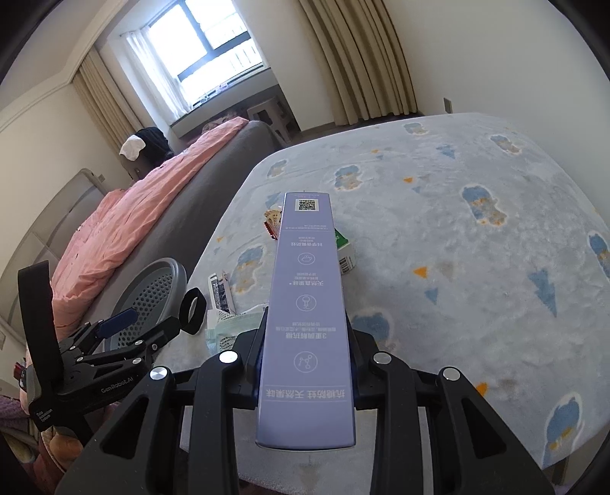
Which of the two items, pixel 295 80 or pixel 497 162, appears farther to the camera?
pixel 295 80

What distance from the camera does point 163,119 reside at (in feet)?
6.608

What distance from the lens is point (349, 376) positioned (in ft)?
0.242

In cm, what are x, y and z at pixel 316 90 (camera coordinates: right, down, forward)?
(9.0, -138.3, 161.5)

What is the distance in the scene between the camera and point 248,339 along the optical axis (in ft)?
0.298

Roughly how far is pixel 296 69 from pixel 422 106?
3.433ft

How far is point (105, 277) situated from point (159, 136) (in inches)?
73.69

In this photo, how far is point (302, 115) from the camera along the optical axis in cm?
183.0

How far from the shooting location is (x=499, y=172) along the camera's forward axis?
0.257 metres

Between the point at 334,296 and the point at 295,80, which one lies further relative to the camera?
the point at 295,80

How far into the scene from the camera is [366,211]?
313 millimetres

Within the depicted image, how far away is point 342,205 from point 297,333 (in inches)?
11.08

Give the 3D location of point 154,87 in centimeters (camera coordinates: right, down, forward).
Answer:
(-173.7, -191.9, 172.6)

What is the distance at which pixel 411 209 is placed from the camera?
28.1 cm

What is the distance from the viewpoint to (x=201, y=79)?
2.090 metres

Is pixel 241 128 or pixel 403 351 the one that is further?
pixel 241 128

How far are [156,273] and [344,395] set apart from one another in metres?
0.518

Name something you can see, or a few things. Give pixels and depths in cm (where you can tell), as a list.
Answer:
- blue patterned bed cover (458, 267): 20.4 cm
- long purple box (306, 305): 9.8 cm
- small green-white carton (344, 251)
